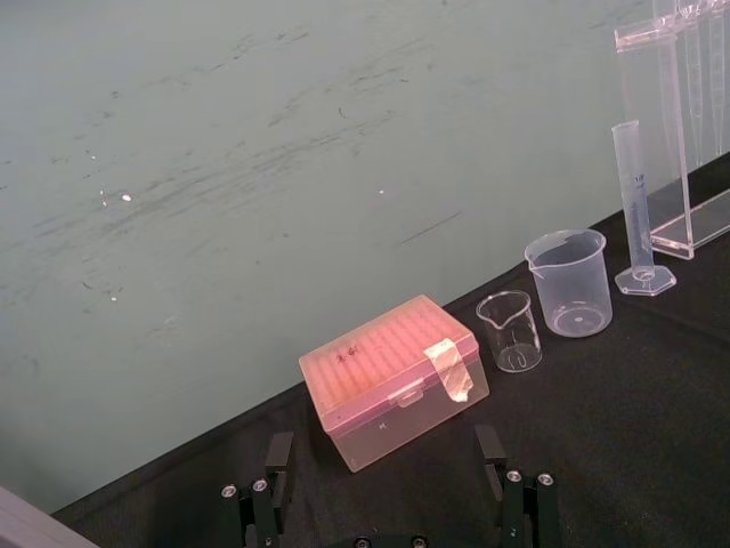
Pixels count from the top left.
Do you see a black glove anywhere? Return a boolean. False
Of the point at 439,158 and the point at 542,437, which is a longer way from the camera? The point at 439,158.
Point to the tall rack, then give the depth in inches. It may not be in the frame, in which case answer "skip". 673,136, 13 inches
